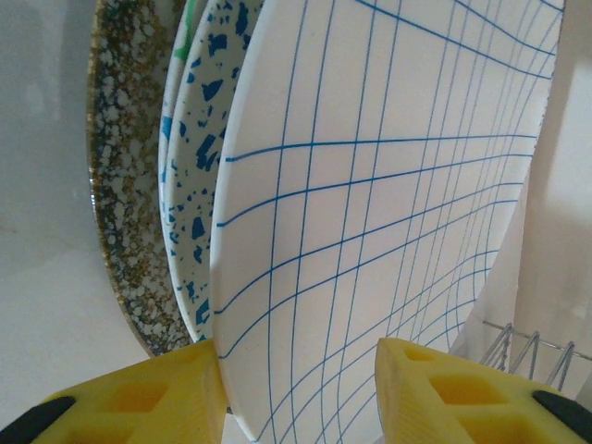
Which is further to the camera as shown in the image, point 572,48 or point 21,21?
point 572,48

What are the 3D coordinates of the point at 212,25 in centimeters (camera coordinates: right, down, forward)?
(-2.0, -4.7, 8.7)

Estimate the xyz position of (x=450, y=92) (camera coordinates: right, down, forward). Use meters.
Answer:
(0.068, -0.057, 0.160)

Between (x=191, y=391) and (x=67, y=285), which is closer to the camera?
(x=191, y=391)

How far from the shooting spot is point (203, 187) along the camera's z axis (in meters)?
0.103

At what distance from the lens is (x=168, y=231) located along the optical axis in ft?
0.325

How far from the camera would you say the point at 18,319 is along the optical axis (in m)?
0.107

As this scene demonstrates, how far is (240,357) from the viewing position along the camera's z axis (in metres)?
0.098

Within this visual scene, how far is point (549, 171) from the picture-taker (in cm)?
32.8

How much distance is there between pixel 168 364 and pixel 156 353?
0.159 ft

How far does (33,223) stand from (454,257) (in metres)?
0.212

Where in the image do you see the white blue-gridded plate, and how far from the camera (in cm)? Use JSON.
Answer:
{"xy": [388, 185], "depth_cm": 14.9}

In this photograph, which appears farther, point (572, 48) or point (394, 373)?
point (572, 48)

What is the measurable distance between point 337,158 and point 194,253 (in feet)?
0.174

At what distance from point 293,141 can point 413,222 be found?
101 millimetres

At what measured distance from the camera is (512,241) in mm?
366

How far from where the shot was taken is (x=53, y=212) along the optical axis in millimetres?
103

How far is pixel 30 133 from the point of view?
9.3 centimetres
